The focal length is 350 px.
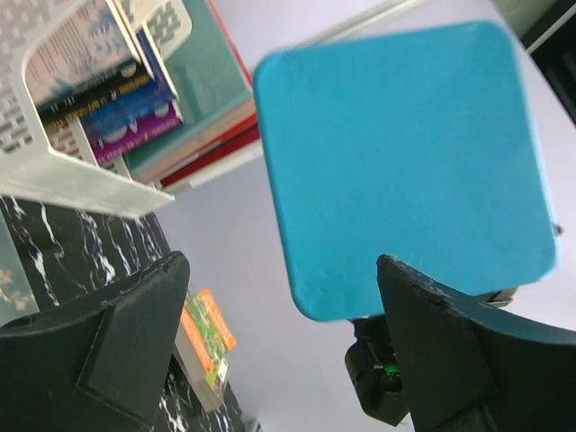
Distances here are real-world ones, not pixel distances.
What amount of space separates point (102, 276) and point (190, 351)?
0.176m

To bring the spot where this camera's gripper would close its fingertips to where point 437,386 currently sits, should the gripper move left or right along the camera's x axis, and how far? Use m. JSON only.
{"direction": "right", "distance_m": 0.042}

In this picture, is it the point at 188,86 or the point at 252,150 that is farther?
the point at 252,150

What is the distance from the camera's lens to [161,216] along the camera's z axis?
83.0 centimetres

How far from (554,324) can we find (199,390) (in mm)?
718

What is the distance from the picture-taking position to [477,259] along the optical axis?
215 millimetres

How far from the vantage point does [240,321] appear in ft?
2.606

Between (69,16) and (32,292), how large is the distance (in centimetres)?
30.7

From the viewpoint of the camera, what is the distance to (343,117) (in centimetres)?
21.9

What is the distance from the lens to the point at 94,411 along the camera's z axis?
0.250 feet

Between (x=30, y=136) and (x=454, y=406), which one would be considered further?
(x=30, y=136)

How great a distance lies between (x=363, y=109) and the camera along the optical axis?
21.9cm

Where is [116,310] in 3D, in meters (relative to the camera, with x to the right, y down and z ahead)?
(-0.042, 0.023, 0.086)

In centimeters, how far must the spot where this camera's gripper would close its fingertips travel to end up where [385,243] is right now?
9.2

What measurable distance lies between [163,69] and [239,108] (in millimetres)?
112

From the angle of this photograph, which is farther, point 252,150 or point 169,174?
point 252,150

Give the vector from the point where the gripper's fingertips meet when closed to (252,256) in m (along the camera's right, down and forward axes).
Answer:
(-0.083, 0.067, 0.659)

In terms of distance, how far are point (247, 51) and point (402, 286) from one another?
781 mm

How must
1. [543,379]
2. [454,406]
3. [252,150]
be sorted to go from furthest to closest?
[252,150], [454,406], [543,379]

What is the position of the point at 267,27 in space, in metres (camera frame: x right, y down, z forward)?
(-0.046, -0.406, 0.737)

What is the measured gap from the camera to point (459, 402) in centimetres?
8.2

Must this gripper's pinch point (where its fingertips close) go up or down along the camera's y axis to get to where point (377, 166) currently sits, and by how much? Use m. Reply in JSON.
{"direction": "up", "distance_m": 0.053}

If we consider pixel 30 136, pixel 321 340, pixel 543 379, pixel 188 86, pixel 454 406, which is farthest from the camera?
pixel 321 340

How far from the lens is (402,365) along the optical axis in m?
0.119

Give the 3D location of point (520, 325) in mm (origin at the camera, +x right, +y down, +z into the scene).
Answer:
(53, 24, 79)

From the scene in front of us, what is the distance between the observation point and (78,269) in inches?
17.97

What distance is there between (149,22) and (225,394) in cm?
68.3
